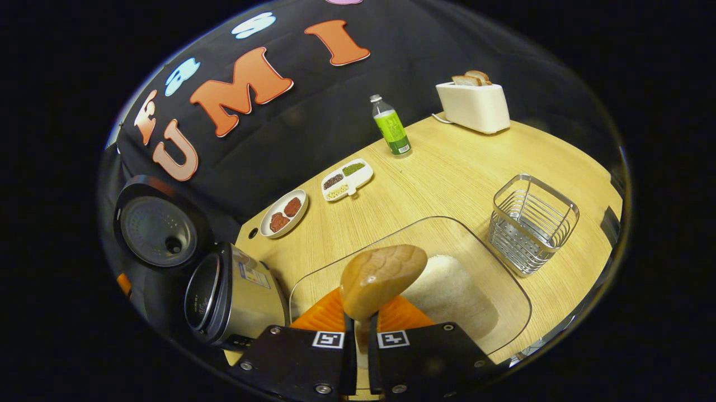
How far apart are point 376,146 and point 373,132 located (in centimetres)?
8.0

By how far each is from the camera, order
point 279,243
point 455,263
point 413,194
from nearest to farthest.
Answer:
point 455,263 → point 413,194 → point 279,243

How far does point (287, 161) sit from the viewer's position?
2.198 feet

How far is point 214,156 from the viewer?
549 millimetres

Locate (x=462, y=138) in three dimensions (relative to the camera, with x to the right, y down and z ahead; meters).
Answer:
(0.302, -0.221, 0.427)

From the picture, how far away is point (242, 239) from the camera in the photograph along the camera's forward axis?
66.1 cm

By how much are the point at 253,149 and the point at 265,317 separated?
2.163ft

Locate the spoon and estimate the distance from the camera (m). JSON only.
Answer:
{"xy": [383, 279], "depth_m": 0.080}

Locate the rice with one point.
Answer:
(447,293)

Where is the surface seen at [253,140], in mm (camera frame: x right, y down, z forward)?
(-411, -286, 570)

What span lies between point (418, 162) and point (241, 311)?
1.679 feet

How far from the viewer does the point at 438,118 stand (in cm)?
58.2

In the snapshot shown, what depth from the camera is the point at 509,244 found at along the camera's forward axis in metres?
0.155

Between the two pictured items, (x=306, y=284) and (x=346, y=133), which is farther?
(x=346, y=133)

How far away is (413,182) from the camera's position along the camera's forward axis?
0.399 meters

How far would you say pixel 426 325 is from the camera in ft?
0.246

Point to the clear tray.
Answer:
(503,329)

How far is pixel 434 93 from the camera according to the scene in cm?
57.9

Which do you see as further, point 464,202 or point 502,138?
point 502,138

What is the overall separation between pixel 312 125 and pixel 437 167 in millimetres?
477
